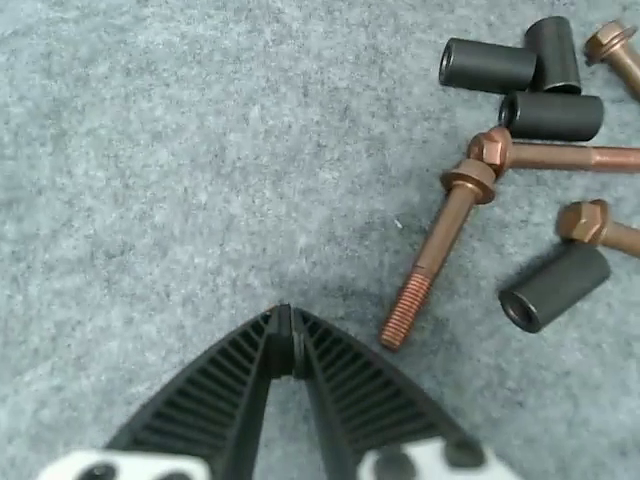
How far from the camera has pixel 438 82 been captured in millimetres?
195

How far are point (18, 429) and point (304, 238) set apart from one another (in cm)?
11.3

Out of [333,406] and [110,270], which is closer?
[333,406]

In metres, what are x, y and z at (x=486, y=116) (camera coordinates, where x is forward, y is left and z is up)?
(0.191, -0.071, 0.052)

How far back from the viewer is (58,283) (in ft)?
0.527

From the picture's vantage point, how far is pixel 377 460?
0.075 metres

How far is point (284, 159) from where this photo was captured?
0.180 metres

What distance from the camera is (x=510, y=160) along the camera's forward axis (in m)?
0.172

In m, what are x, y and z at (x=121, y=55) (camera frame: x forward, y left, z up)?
(0.192, 0.083, 0.078)

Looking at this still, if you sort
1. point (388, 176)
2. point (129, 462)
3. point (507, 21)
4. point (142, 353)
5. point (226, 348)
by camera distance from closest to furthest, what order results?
1. point (129, 462)
2. point (226, 348)
3. point (142, 353)
4. point (388, 176)
5. point (507, 21)

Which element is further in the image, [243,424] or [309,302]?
[309,302]

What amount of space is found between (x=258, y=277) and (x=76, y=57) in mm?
124

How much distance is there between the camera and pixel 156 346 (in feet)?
0.509

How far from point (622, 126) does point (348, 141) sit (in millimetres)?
118

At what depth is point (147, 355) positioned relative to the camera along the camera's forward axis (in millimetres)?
154

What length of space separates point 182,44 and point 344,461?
0.180 metres

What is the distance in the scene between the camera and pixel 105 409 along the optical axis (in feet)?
0.486

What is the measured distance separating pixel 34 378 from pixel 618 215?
0.222 meters

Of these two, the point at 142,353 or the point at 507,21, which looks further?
the point at 507,21

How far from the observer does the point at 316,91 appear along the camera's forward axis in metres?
0.191

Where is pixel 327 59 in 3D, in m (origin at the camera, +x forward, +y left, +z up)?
(0.196, -0.004, 0.079)

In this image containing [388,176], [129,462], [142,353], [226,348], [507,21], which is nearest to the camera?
[129,462]
